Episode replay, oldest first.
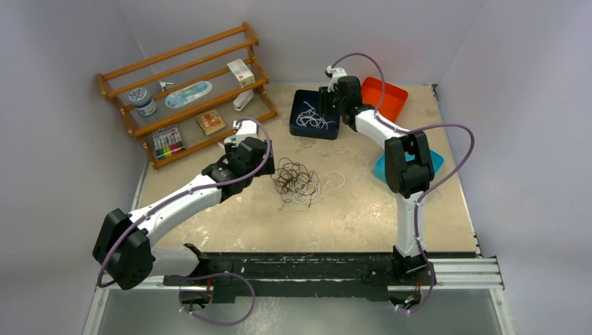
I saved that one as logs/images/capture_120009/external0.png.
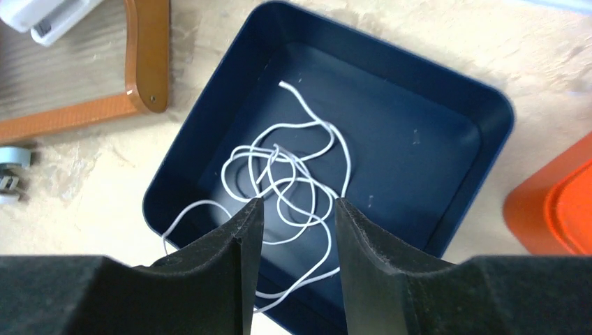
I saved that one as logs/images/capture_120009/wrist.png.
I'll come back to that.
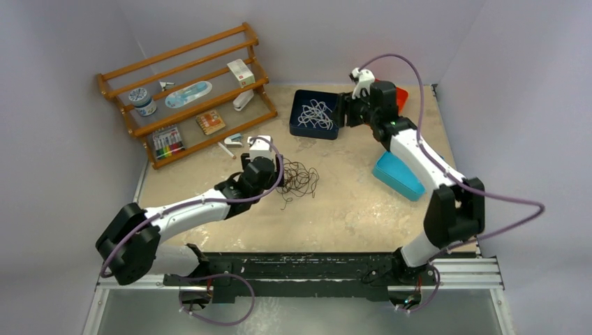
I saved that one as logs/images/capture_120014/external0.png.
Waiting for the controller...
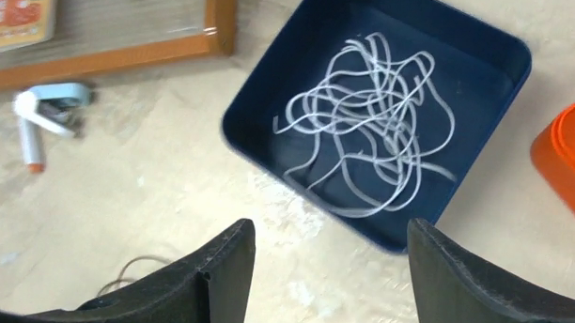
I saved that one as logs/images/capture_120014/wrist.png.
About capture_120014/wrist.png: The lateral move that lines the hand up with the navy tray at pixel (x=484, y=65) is 131 mm to the right.
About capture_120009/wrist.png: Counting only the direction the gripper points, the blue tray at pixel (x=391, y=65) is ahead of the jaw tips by 107 mm.
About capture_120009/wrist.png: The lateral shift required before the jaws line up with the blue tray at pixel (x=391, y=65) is 64 mm to the right.
